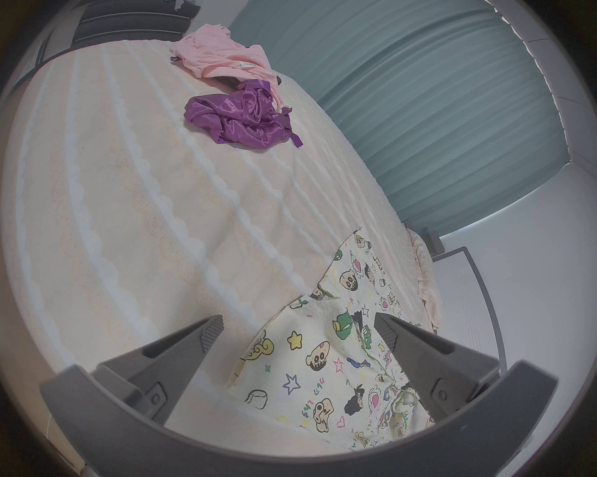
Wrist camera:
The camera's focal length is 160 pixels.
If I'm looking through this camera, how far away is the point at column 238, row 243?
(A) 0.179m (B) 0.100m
A

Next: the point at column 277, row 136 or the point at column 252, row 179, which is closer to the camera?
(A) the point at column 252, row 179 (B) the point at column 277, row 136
A

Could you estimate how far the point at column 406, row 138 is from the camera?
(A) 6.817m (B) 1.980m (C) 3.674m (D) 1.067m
D

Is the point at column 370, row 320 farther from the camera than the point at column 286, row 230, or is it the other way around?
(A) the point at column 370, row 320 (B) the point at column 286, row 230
A

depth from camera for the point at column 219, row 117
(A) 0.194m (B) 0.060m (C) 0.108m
A

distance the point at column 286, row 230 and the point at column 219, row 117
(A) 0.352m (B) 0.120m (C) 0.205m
C

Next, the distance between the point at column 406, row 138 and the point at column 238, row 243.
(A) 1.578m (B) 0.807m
A

